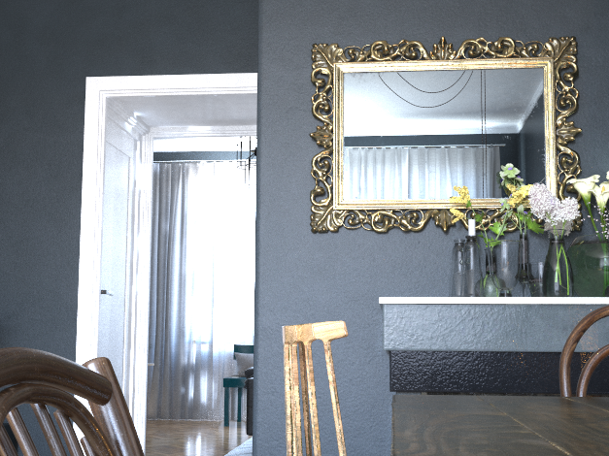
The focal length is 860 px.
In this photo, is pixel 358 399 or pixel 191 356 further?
pixel 191 356

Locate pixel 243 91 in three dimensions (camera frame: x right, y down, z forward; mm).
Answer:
(-334, -743, 4711)

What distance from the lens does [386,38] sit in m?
3.50

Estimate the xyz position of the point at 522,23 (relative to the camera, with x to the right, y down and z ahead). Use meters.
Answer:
(0.87, -0.81, 3.45)

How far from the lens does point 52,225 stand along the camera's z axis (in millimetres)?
4729

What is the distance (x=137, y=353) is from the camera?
5503mm

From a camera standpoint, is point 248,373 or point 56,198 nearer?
point 56,198

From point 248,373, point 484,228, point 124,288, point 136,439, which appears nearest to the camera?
point 136,439

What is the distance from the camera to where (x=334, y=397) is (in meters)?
1.05

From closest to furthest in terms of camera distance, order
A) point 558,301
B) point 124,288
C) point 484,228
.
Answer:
1. point 558,301
2. point 484,228
3. point 124,288

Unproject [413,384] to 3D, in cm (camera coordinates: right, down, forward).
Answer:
(35, 50, 273)

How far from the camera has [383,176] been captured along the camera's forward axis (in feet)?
11.2

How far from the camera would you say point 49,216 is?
4.74 metres

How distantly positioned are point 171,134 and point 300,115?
7.81 feet

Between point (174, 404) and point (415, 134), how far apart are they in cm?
637

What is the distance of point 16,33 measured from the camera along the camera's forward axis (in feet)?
16.1

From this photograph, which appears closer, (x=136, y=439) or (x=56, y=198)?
(x=136, y=439)

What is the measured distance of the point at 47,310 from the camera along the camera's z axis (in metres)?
4.67

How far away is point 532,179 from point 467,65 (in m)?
0.52

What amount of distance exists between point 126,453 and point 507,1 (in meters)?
3.13

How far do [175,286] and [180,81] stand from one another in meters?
4.84

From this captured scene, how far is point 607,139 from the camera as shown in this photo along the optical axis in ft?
11.0

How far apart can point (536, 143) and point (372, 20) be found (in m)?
0.82
